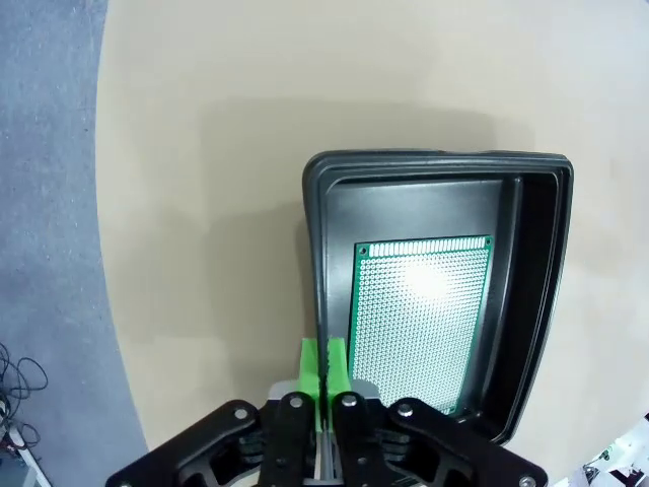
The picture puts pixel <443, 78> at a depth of 0.159 metres.
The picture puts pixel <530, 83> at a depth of 0.172 metres.
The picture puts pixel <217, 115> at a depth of 0.137 metres.
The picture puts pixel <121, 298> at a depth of 0.146 metres.
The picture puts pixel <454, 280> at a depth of 0.167 metres.
